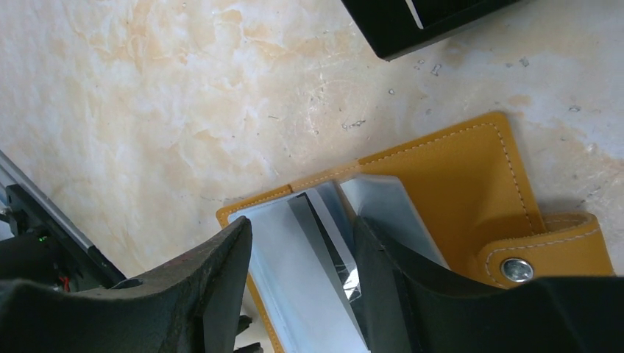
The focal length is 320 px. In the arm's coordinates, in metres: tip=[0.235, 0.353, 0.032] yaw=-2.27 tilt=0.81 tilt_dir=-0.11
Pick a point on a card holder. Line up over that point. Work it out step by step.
Card holder: pixel (458, 168)
Going straight down, the gripper lands at: (315, 215)
Error right in the picture ≈ 0.062 m
Error up in the picture ≈ 0.029 m
Picture right, in the arm's axes = (cos(yaw), sin(yaw)) = (cos(-2.27), sin(-2.27)) = (-0.644, -0.765)
Picture up, in the arm's axes = (-sin(yaw), cos(yaw)) = (0.765, -0.644)
Move = error right · picture right + error up · picture up = 0.062 · (-0.644, -0.765) + 0.029 · (0.765, -0.644) = (-0.018, -0.066) m
Goal = tip + move = (0.235, 0.353) + (-0.018, -0.066) = (0.217, 0.287) m
Distance to move = √((-0.018)² + (-0.066)²) = 0.068 m
Lined up before moving (within 0.02 m)? 0.068 ≥ 0.02, so no
